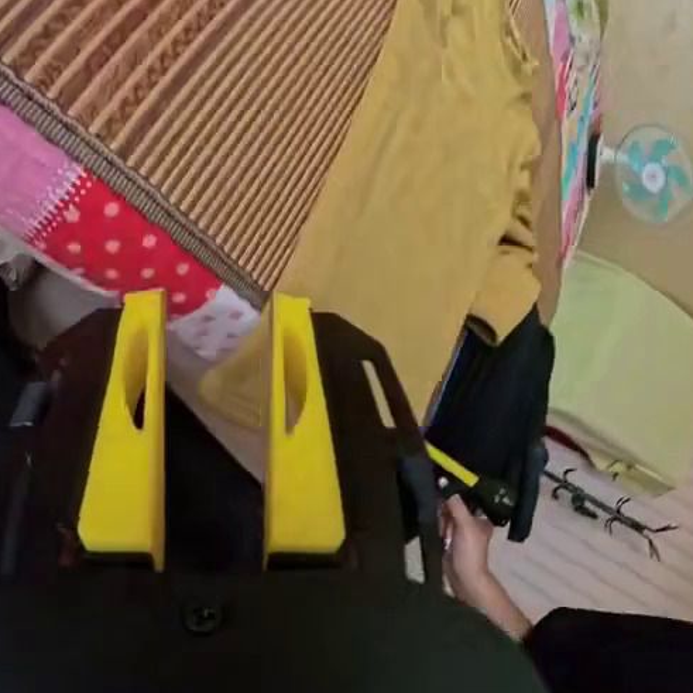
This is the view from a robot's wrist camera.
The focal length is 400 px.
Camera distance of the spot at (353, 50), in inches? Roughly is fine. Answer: 12
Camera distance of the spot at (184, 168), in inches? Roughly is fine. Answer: 9
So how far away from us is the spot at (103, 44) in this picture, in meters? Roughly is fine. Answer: 0.16
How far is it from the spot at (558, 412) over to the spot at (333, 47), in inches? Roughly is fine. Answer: 120
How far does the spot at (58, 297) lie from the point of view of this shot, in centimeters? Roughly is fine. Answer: 80
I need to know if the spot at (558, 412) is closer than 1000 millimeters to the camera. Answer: No.
